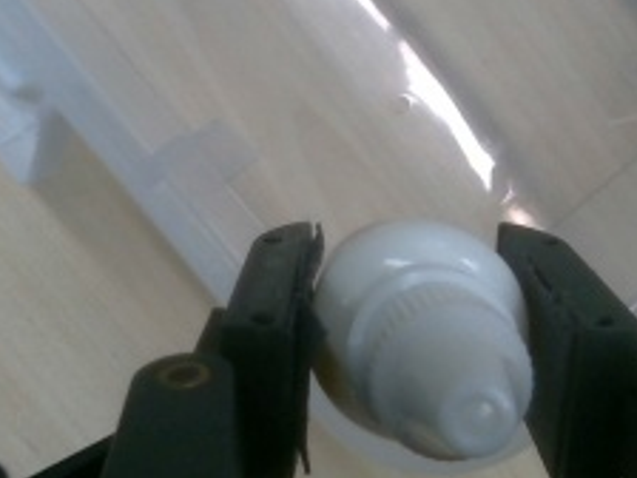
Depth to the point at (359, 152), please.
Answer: about 23.4 centimeters
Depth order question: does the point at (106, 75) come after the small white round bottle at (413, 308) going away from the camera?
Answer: yes
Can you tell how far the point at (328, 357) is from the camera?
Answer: about 8.6 centimeters
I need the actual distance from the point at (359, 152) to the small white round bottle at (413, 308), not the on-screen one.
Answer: about 16.4 centimeters
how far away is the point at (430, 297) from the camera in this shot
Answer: about 7.6 centimeters
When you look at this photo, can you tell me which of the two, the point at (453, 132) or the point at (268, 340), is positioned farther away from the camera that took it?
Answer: the point at (453, 132)
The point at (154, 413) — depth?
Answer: about 6.4 centimeters
